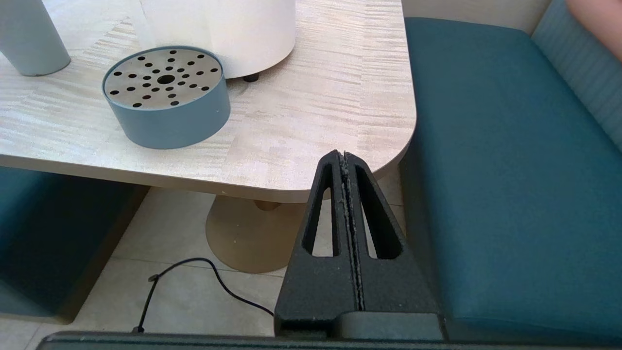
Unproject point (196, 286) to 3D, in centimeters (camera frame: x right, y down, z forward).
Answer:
(-35.8, 34.7, 97.5)

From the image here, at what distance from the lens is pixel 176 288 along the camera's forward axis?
0.970 meters

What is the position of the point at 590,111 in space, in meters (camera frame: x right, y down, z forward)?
(0.874, -0.200, 0.970)

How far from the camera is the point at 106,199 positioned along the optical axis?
0.941 meters

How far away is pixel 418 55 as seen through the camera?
109.5cm

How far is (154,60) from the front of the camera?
0.350m

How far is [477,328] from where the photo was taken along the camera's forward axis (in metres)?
0.554

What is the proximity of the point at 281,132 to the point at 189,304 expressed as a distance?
80.8 centimetres

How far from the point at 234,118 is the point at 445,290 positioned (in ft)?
1.624

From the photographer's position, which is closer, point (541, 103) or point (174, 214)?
point (541, 103)

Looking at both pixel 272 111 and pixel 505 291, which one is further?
pixel 505 291

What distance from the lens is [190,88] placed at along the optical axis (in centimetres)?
31.7

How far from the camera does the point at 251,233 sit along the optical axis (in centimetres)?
109.4

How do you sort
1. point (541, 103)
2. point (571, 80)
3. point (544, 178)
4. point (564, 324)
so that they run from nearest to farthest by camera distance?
point (564, 324) → point (544, 178) → point (541, 103) → point (571, 80)

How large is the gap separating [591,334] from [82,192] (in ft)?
3.795

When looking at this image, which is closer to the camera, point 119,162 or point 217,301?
point 119,162

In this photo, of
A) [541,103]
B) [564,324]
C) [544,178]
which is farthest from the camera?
[541,103]

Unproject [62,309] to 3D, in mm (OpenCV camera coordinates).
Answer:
(-678, 366, 848)

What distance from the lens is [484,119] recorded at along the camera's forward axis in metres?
0.870

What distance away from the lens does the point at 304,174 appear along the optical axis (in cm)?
30.9

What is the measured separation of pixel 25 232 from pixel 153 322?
41.4 cm

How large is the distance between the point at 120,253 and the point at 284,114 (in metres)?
0.964

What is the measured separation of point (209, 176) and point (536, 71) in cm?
118.6
